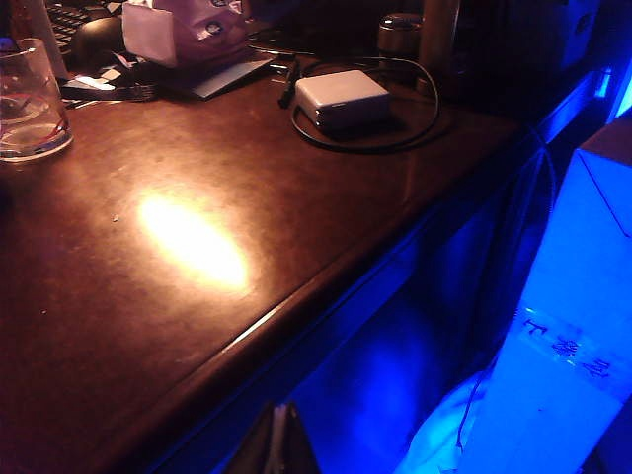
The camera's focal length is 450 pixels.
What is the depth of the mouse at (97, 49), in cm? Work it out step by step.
Physical size: about 6.8 cm
Edges: (94, 19), (99, 66)
Size in the image = sqrt((99 - 94)^2 + (66 - 19)^2) = 47 px
Depth = focal length * physical size / size in the image = 450 * 6.8 / 47 = 65.1 cm
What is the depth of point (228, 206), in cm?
34.4
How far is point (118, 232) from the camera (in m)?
0.319
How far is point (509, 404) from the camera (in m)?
0.507
